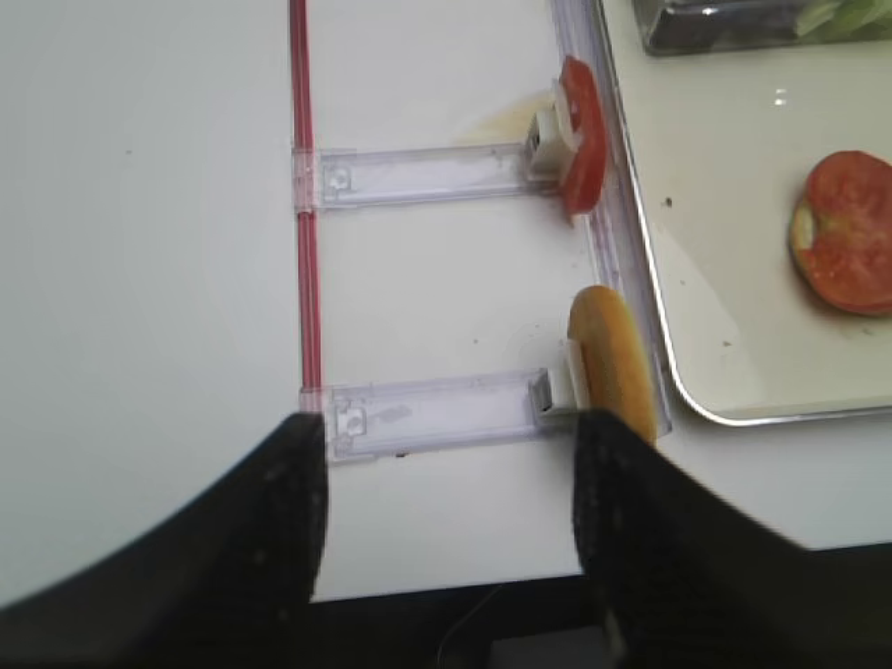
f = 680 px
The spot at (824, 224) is 2 cm above the tabletop.
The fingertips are 23 cm off the tabletop.
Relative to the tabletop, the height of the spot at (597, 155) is 6 cm.
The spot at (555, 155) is 3 cm above the tabletop.
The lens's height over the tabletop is 36 cm.
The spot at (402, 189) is 0 cm above the tabletop.
